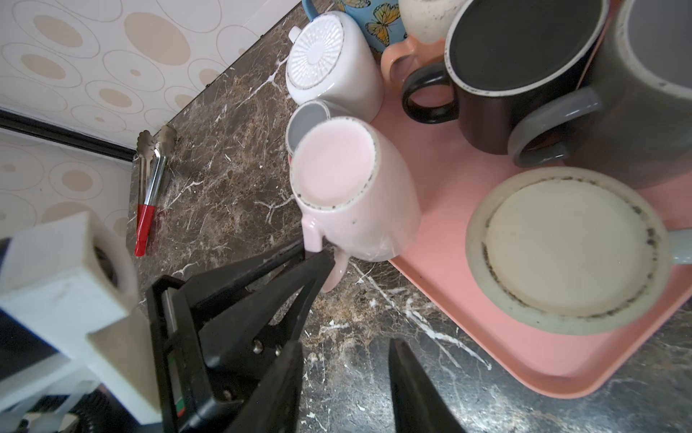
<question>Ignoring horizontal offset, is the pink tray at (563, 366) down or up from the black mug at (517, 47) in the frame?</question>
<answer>down</answer>
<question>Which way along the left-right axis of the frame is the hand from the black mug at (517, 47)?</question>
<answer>left</answer>
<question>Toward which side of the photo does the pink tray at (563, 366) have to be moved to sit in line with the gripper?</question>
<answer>left</answer>
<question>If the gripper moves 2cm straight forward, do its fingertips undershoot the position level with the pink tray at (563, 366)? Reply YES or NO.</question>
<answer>YES</answer>
